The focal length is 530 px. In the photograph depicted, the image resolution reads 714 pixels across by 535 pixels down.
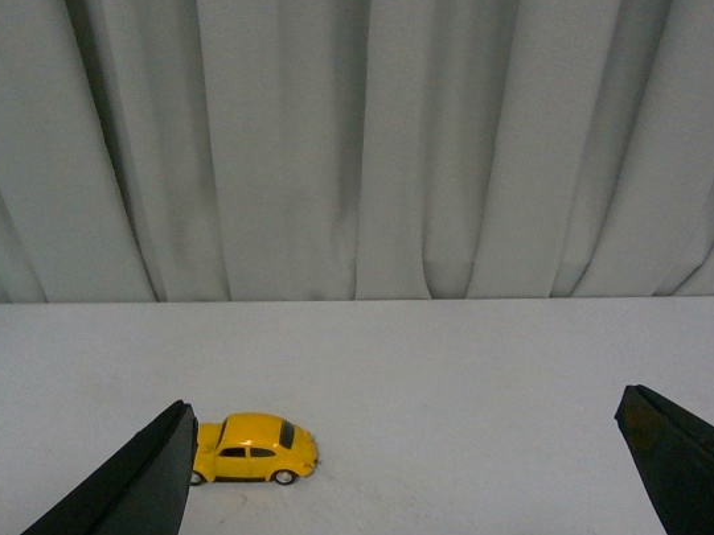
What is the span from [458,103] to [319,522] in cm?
34.5

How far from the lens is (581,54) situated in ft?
1.338

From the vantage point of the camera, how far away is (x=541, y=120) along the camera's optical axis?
1.436 ft

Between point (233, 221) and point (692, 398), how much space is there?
446 mm

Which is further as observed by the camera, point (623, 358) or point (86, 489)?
point (623, 358)

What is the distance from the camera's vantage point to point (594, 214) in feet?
1.734

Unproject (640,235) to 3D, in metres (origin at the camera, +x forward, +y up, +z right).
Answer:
(0.519, 0.031, 0.276)

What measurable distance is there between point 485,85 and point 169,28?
258 mm

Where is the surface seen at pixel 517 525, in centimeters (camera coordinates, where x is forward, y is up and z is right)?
(35.8, -17.8, 11.1)

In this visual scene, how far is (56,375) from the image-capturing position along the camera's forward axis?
49.4 cm

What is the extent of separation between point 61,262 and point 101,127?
0.499 ft

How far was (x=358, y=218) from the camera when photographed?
0.493 meters

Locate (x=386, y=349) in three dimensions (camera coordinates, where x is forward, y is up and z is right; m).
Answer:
(0.537, -0.084, 0.030)

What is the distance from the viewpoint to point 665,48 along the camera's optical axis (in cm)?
42.3

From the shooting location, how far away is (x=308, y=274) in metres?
0.532

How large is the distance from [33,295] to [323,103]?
0.366 metres

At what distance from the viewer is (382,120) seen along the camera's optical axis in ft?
1.419

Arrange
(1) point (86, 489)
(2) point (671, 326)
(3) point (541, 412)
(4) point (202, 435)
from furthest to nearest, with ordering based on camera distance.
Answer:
(2) point (671, 326) → (3) point (541, 412) → (4) point (202, 435) → (1) point (86, 489)

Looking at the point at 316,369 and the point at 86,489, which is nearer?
the point at 86,489

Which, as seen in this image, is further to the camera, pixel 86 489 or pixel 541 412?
pixel 541 412

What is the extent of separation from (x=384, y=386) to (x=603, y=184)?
285 millimetres

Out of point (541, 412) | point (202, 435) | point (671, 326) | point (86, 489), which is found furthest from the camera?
point (671, 326)

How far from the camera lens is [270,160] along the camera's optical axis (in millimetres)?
457
